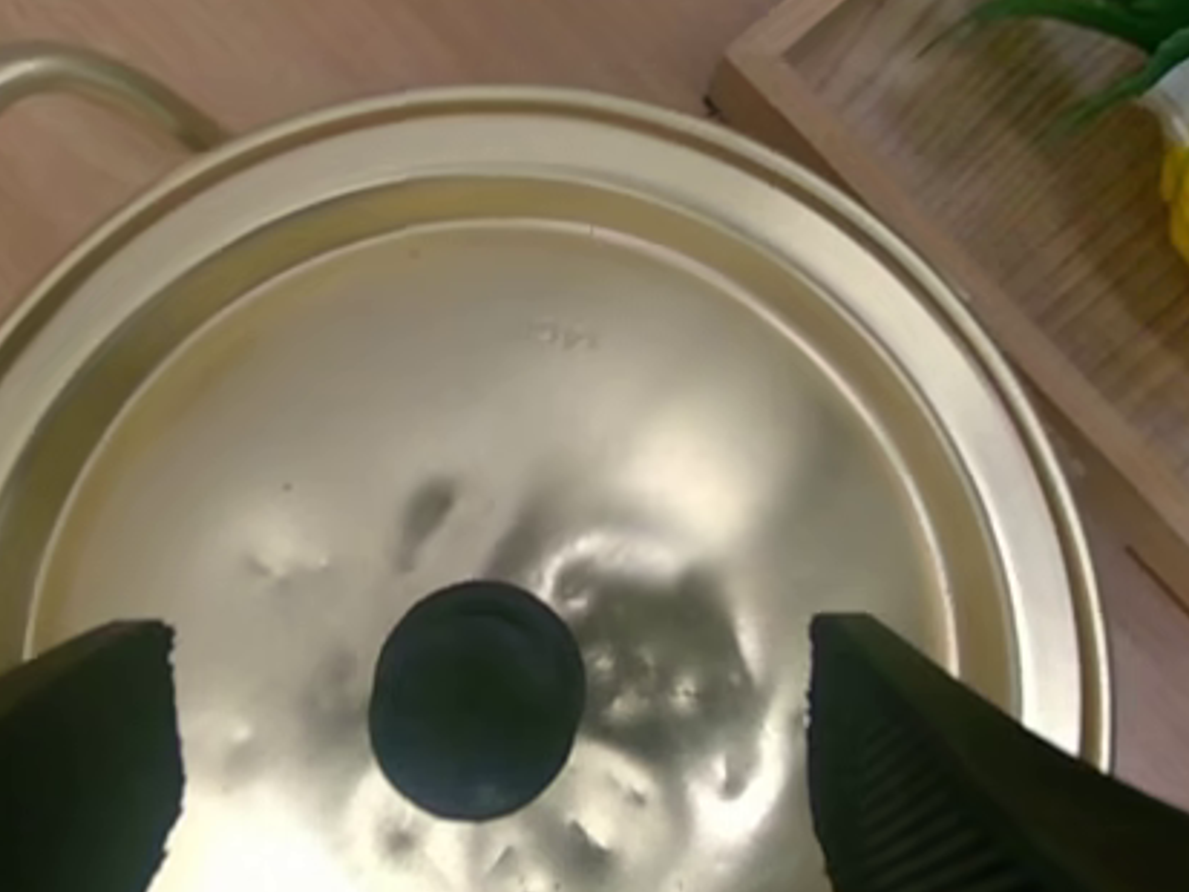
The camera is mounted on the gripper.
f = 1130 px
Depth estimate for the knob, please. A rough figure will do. The depth is 0.13 meters.
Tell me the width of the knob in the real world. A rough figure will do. I'd put it at 0.03 meters.
